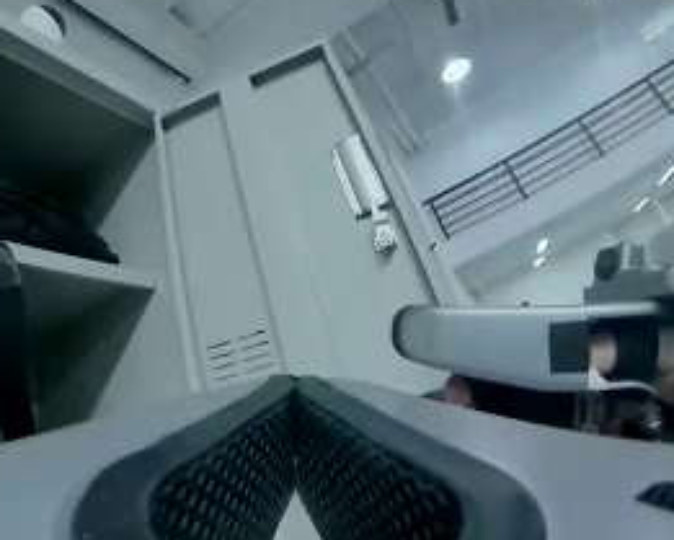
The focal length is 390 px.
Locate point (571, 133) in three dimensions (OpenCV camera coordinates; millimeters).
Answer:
(3497, -1853, 5103)

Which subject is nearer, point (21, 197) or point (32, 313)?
point (21, 197)

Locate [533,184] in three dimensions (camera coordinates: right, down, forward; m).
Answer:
(2.856, -1.136, 5.312)

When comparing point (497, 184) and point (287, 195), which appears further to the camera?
point (497, 184)

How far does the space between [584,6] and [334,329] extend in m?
5.900

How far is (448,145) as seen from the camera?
221.08 inches

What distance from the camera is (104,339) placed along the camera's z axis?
1.528ft

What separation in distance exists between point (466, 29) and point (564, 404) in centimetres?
494.8

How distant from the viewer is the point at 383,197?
38.2 centimetres

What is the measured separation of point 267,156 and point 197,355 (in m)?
0.229

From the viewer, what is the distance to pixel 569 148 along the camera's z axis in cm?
508.1

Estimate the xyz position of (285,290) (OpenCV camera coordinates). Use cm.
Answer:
(-5.0, 2.1, 38.4)

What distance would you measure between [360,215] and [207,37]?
1.480 m

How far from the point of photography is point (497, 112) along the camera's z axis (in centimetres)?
531.5

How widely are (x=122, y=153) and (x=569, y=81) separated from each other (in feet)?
20.653

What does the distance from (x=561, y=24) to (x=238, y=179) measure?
5.772 metres

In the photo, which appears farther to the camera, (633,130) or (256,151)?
(633,130)

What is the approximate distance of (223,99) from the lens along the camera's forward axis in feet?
1.463

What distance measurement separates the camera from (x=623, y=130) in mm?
4731

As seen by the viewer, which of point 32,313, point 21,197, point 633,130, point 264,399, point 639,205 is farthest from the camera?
point 639,205

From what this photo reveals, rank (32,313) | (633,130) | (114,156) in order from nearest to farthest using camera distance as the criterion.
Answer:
(32,313) → (114,156) → (633,130)

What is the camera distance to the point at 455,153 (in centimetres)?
554.4

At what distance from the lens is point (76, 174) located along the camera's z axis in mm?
514
